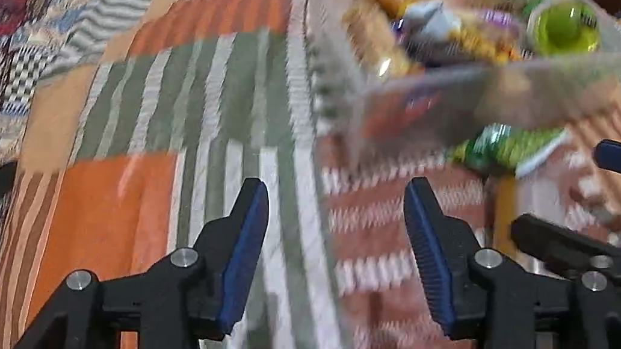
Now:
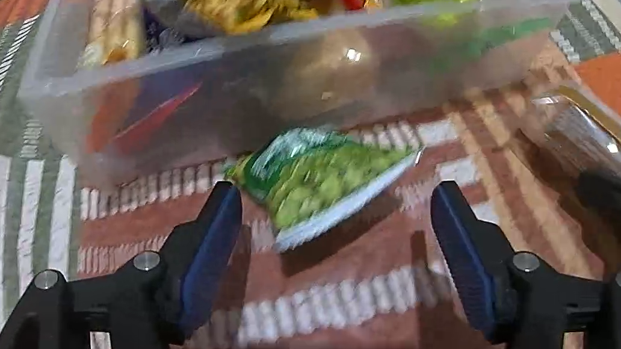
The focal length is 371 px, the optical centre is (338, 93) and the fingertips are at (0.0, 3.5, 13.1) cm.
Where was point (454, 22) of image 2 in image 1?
[569, 68]
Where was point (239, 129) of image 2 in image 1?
[449, 127]
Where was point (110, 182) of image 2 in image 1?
[357, 162]
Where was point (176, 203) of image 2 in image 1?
[411, 174]
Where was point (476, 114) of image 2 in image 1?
[579, 127]
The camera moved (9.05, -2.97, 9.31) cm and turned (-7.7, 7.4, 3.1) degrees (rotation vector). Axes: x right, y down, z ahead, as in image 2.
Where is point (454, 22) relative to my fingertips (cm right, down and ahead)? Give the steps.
In image 1: (569, 68)
Lens distortion: too large to triangulate
Estimated depth ≈ 14.2 cm
Right of the camera ≈ 4.7 cm
Down from the camera ≈ -2.9 cm
From the fingertips = (right, down, depth) - fingertips = (4.7, -2.9, 14.2) - (0.0, 3.5, 13.1) = (4.7, -6.4, 1.1) cm
Between the fingers? no
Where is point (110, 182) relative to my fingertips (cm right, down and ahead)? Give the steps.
In image 1: (357, 162)
Lens distortion: too large to triangulate
Estimated depth ≈ 14.6 cm
Right of the camera ≈ -10.7 cm
Down from the camera ≈ 4.1 cm
From the fingertips = (right, down, depth) - fingertips = (-10.7, 4.1, 14.6) - (0.0, 3.5, 13.1) = (-10.7, 0.6, 1.5) cm
Between the fingers? no
